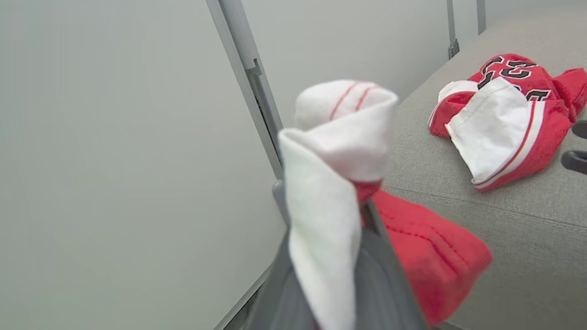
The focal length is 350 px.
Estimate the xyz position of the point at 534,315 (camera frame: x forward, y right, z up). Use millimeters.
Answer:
(377, 285, -181)

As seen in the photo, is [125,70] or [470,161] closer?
[470,161]

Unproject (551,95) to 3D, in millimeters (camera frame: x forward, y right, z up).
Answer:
(401, 330, 90)

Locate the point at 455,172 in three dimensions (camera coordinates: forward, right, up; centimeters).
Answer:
(43.5, 21.3, -1.0)

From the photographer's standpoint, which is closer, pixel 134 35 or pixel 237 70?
pixel 134 35

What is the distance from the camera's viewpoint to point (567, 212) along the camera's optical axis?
0.330 metres

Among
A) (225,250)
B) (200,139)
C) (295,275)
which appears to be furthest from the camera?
(225,250)

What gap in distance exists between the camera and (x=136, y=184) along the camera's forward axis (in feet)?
1.909

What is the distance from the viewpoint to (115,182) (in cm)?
55.9

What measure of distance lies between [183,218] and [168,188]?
6.3 cm

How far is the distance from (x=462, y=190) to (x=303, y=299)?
40.8cm

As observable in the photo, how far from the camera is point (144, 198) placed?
0.592m

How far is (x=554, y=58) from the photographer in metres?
0.592

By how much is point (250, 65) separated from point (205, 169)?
22.8 centimetres

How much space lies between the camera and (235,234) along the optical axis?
0.733 meters

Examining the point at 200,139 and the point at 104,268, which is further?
the point at 200,139

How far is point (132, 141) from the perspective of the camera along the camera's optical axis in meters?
0.570

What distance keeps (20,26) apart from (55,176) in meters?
0.193

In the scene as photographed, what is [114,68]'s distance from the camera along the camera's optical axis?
0.541 m

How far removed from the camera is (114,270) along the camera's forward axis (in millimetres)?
572

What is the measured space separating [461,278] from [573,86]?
1.507ft

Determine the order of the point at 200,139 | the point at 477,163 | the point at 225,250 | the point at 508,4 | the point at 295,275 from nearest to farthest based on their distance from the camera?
the point at 295,275 < the point at 477,163 < the point at 200,139 < the point at 225,250 < the point at 508,4

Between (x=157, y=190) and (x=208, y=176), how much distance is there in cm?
9.5
